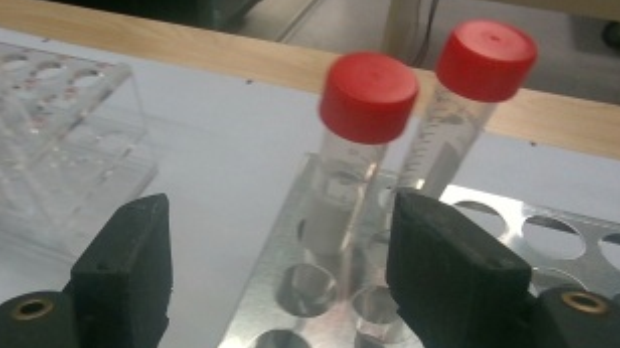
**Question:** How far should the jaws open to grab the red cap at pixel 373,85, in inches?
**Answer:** about 0.7 in

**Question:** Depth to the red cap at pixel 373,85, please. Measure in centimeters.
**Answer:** about 9.5 cm

